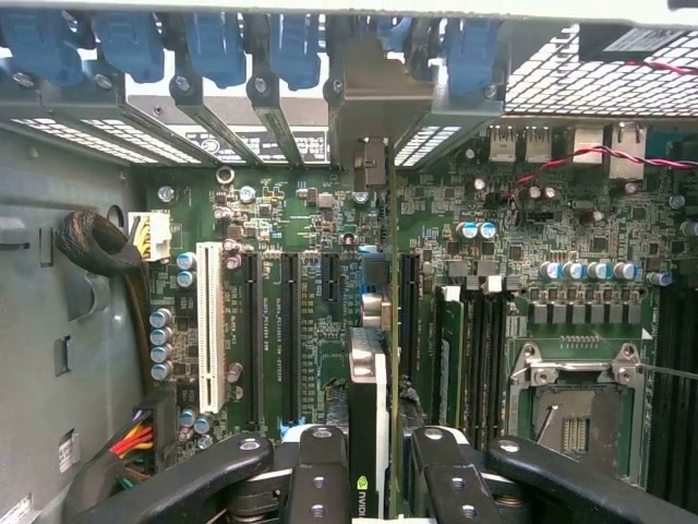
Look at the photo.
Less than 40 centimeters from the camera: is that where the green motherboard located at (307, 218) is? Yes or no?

yes

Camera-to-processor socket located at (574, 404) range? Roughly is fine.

about 23 centimeters

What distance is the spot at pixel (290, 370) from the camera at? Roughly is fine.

about 23 centimeters

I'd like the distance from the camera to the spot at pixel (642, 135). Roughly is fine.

about 20 centimeters

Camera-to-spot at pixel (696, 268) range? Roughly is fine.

about 23 centimeters

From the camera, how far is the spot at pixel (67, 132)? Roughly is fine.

about 14 centimeters

